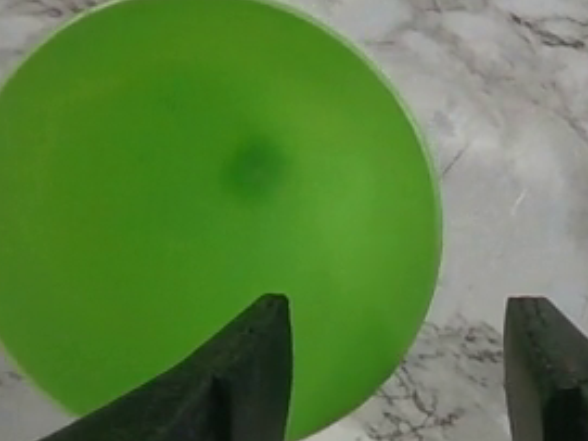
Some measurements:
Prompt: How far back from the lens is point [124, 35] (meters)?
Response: Estimated at 0.159 m.

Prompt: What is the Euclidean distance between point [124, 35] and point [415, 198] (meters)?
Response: roughly 0.060 m

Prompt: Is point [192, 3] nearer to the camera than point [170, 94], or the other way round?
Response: Point [192, 3], I think.

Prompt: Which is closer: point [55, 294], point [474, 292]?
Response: Looks like point [55, 294].

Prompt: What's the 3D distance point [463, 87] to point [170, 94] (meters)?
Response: About 0.150 m, straight-line.

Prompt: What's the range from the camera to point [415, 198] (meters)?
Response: 0.161 m or so.

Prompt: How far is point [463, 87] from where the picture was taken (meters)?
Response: Point [463, 87] sits about 0.310 m away.

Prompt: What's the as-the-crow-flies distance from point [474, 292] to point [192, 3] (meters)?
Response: Estimated: 0.201 m.

